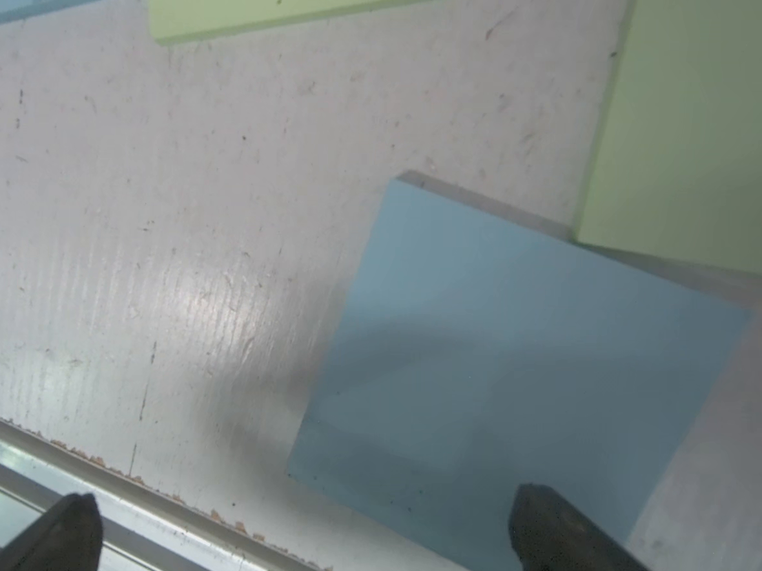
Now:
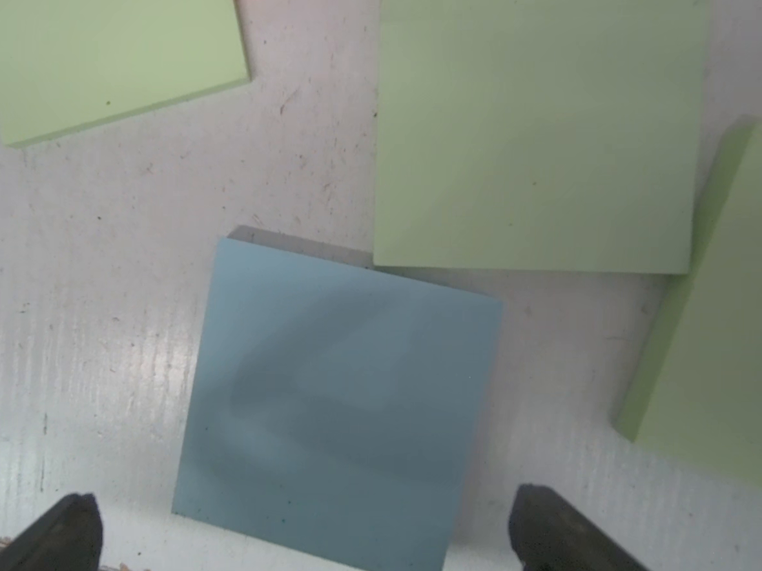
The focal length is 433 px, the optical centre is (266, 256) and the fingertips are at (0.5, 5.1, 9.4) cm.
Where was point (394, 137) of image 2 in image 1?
[633, 87]
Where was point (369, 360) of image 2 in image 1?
[554, 353]
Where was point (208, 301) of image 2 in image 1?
[362, 251]
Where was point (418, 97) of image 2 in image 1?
[682, 38]
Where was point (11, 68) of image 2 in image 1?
out of view
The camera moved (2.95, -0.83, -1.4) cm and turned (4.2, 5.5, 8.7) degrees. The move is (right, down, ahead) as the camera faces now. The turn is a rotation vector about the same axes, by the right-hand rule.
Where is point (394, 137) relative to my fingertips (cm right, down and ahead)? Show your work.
Same point in image 1: (633, 87)
Lens distortion: small
Corrected for the turn = (633, 87) rotated by (-4.2, -5.5, -8.7) degrees = (534, 87)
Shift in x = 534 - 394 = 140 px
Pixels from centre = 534 - 266 = 268 px
Depth = (focal length * move right - pixels from centre * move ahead) / shift = (433 * 2.95 - 268 * (-1.4)) / 140 = (1277.35 - (-375.2)) / 140 = 1652.55 / 140 = 11.8 cm
Right of the camera ≈ 3.5 cm
Down from the camera ≈ -3.1 cm
Offset = (right, down, depth) - fingertips = (3.5, -3.1, 11.8) - (0.5, 5.1, 9.4) = (3.0, -8.2, 2.4) cm
If I closed now, would that point be between the fingertips? no
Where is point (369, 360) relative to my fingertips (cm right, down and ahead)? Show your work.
Same point in image 1: (554, 353)
Lens distortion: small
Corrected for the turn = (554, 353) rotated by (-4.2, -5.5, -8.7) degrees = (514, 340)
Shift in x = 514 - 369 = 145 px
Pixels from centre = 514 - 266 = 248 px
Depth = (focal length * move right - pixels from centre * move ahead) / shift = (433 * 2.95 - 248 * (-1.4)) / 145 = (1277.35 - (-347.2)) / 145 = 1624.55 / 145 = 11.2 cm
Right of the camera ≈ 2.7 cm
Down from the camera ≈ 2.5 cm
Offset = (right, down, depth) - fingertips = (2.7, 2.5, 11.2) - (0.5, 5.1, 9.4) = (2.2, -2.6, 1.8) cm
If I closed now, would that point be between the fingertips? no
